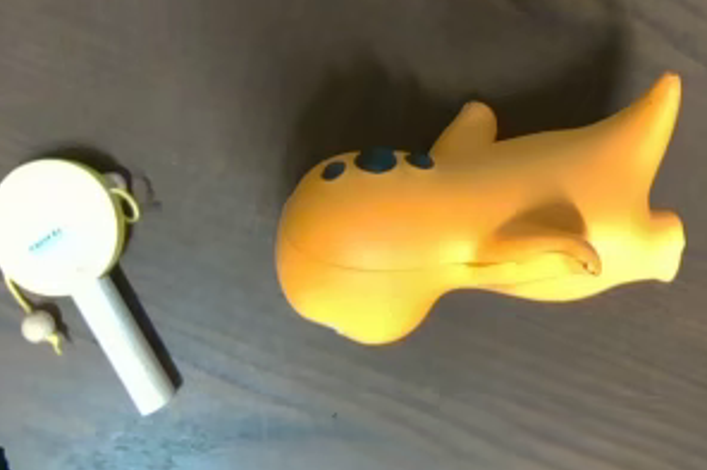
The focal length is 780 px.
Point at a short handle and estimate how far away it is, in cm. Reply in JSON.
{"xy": [101, 304], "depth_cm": 28.5}
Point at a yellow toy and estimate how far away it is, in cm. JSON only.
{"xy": [514, 215], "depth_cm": 25.0}
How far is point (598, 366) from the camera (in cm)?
31.6
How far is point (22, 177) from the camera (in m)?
0.282
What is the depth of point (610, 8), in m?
0.326
